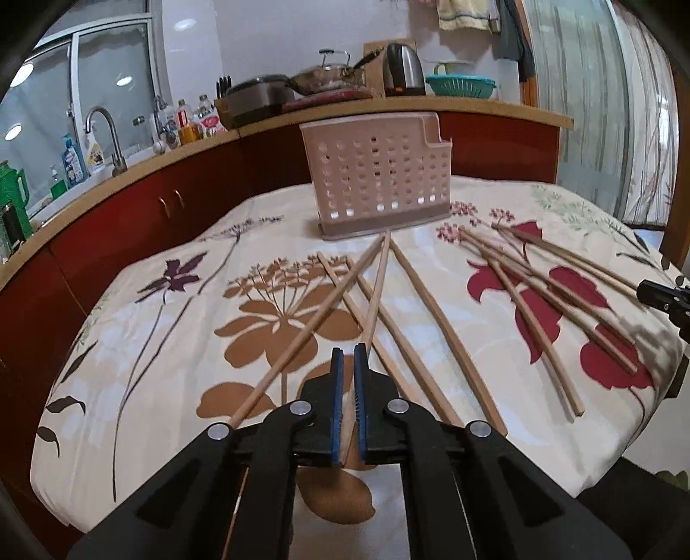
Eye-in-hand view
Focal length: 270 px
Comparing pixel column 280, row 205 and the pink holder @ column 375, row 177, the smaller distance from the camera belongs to the pink holder @ column 375, row 177.
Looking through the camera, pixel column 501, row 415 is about 130 millimeters away.
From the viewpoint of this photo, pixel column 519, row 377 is 147 millimeters away.
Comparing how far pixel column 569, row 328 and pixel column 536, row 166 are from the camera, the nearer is pixel column 569, row 328.
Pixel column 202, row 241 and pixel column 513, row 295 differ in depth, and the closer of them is pixel column 513, row 295.
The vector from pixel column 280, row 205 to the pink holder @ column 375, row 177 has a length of 296 millimeters.
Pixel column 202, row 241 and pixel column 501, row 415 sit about 470 millimeters from each other.
